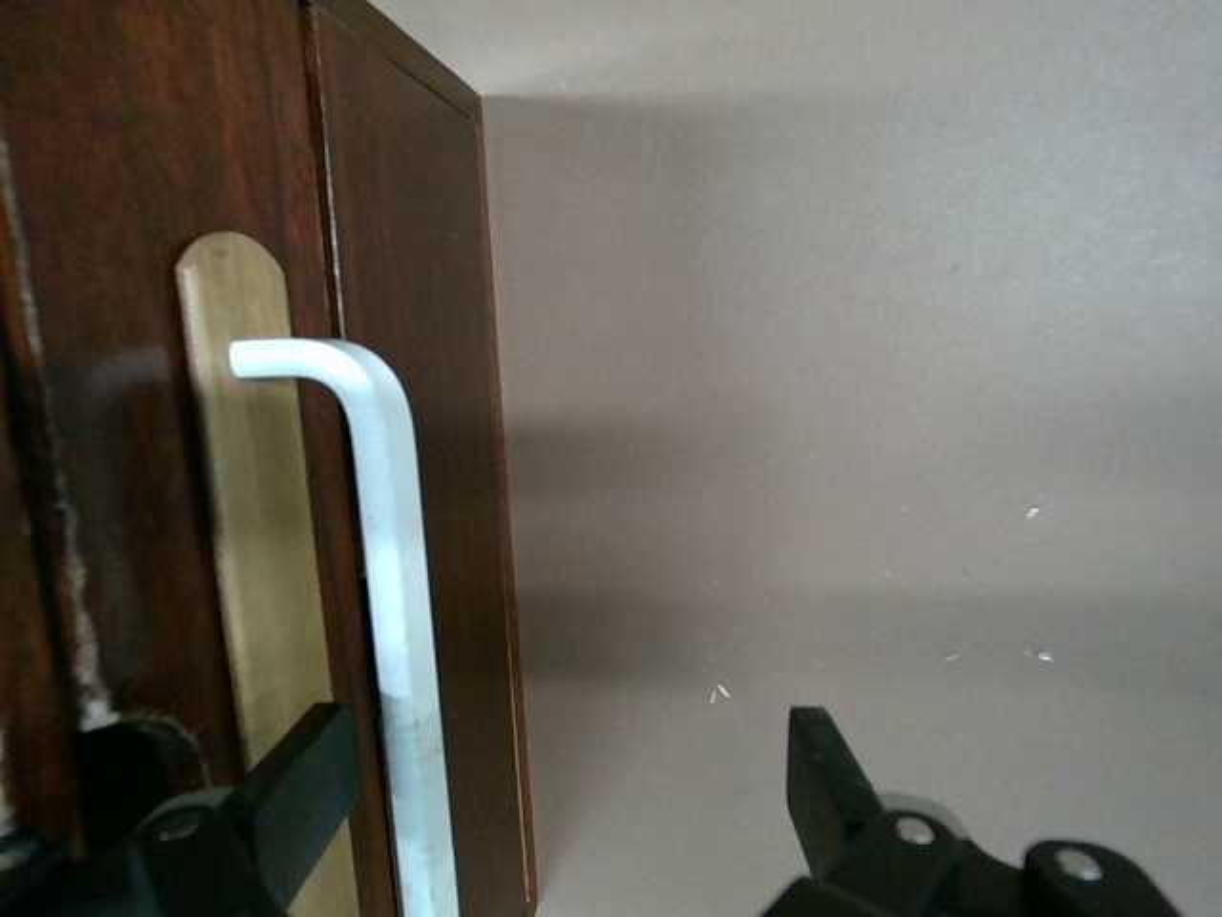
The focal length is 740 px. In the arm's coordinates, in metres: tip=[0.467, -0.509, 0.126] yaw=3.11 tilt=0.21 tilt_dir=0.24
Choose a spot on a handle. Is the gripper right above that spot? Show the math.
Handle: pixel (367, 386)
Spot straight below the gripper: (661, 570)
Error right in the picture ≈ -0.032 m
Error up in the picture ≈ 0.080 m
Picture right, in the arm's axes = (cos(yaw), sin(yaw)) = (cos(3.11), sin(3.11)) = (-1.000, 0.032)
Picture up, in the arm's axes = (-sin(yaw), cos(yaw)) = (-0.032, -1.000)
Move = error right * picture right + error up * picture up = -0.032 * (-1.000, 0.032) + 0.080 * (-0.032, -1.000) = (0.029, -0.081) m
Goal = tip + move = (0.467, -0.509) + (0.029, -0.081) = (0.496, -0.590) m
Distance to move = sqrt(0.029^2 + (-0.081)^2) = 0.086 m
Lined up (within 0.02 m)? 0.086 >= 0.02, so no
